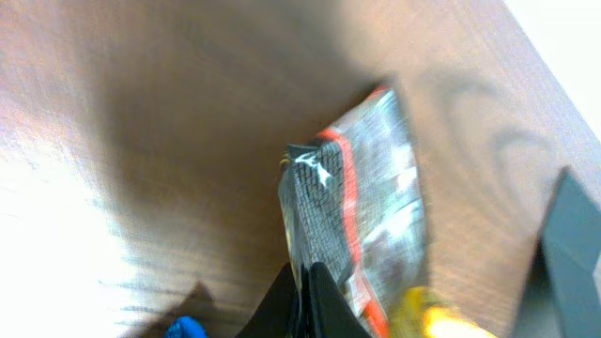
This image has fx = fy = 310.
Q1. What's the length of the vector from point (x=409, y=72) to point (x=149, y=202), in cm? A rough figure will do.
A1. 16 centimeters

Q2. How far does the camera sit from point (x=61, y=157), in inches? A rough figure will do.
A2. 4 inches

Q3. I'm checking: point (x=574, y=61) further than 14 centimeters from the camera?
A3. yes

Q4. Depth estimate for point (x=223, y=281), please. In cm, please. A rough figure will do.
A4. 14 centimeters

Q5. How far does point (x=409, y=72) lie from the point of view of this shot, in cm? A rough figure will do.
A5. 19 centimeters

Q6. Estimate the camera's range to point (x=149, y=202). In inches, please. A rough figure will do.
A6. 5 inches

